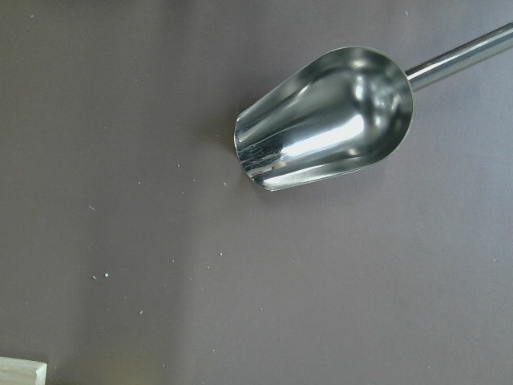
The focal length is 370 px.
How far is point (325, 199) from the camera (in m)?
0.342
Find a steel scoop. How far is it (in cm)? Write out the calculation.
Pixel: (325, 116)
Endpoints: (345, 47), (404, 136)
Size in the image = √((404 − 345)² + (136 − 47)²) = 107 px
Real size ≈ 8.7 cm
Depth = focal length × real size ÷ size in the image = 370 × 8.7 ÷ 107 = 30.1 cm
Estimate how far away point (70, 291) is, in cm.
33.2
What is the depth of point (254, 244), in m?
0.339
